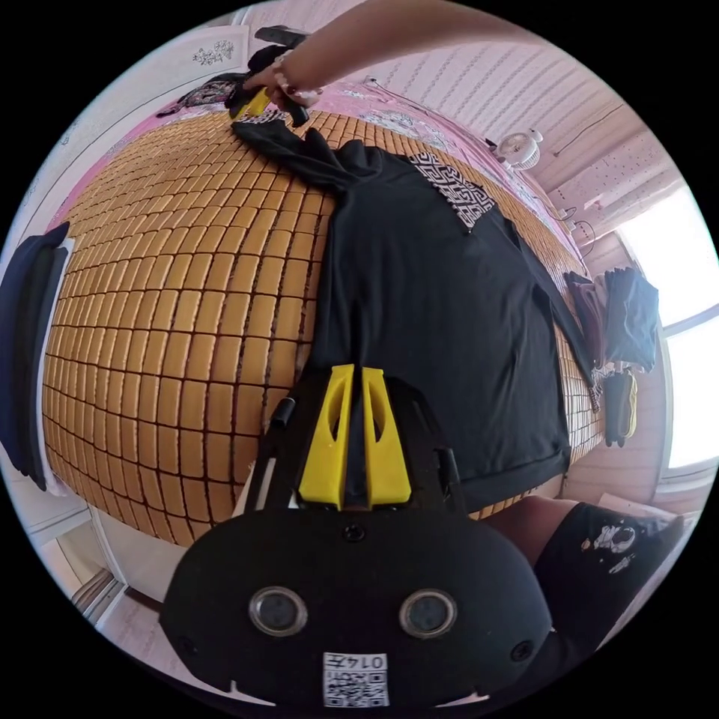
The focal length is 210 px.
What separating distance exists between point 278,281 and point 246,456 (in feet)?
0.485

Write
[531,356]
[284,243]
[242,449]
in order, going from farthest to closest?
1. [531,356]
2. [284,243]
3. [242,449]

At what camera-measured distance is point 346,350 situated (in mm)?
175

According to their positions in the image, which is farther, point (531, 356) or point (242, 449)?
point (531, 356)

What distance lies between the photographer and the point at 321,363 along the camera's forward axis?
0.165 m

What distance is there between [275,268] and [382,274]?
10.4cm

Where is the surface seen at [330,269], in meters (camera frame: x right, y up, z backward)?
(-0.030, 0.088, -0.181)

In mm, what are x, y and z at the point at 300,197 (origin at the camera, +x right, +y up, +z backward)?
(-75, 201, -199)

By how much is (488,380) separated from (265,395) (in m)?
0.236

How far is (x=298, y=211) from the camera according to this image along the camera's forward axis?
19.4 centimetres

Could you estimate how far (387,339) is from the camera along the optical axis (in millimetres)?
189

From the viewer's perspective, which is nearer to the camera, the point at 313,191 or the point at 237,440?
the point at 237,440

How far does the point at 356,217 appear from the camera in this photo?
0.205 metres

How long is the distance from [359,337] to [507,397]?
0.205m

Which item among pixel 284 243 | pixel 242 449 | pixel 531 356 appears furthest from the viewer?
pixel 531 356

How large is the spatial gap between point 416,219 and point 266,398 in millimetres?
278

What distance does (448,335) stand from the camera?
0.215 metres

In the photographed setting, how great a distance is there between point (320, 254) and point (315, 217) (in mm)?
59

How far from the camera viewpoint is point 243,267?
0.161 meters

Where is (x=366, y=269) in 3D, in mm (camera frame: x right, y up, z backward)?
(3, 93, -194)

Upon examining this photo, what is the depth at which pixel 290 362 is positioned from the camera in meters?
0.162

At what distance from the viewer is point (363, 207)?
0.212 m

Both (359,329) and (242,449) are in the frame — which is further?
(359,329)
